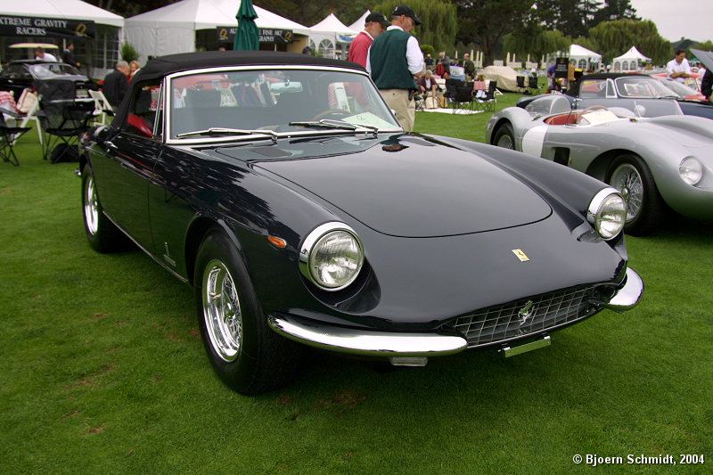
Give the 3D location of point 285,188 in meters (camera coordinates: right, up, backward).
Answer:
(-0.30, 0.21, -2.56)

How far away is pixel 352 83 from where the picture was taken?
3975 mm

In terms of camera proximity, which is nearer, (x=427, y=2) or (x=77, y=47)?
(x=77, y=47)

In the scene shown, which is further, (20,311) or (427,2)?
(427,2)

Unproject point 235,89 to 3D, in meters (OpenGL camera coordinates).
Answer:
(-0.70, 0.86, -3.52)

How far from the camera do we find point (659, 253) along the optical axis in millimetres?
4898

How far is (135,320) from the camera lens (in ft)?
11.8

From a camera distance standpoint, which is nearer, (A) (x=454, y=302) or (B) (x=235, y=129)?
(A) (x=454, y=302)

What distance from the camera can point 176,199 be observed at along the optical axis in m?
3.07

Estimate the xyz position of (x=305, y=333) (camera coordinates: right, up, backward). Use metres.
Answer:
(-0.19, -0.35, -2.23)

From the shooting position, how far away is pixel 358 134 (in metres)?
3.70

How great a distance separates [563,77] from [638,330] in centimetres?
2316

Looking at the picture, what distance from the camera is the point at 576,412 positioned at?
262 cm

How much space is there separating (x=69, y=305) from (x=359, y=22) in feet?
94.1

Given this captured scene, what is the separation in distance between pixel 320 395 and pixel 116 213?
2.22 meters

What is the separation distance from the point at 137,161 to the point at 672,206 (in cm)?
409

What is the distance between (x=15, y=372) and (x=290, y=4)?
44.0 metres

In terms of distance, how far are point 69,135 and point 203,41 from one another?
17.3m

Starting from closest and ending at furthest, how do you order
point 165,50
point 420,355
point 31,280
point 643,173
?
point 420,355 → point 31,280 → point 643,173 → point 165,50

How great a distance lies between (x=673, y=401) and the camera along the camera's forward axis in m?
2.70

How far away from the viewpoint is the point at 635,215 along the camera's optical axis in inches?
207

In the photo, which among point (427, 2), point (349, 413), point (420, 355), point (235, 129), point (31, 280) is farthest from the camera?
point (427, 2)

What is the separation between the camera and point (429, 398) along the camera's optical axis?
8.90 ft
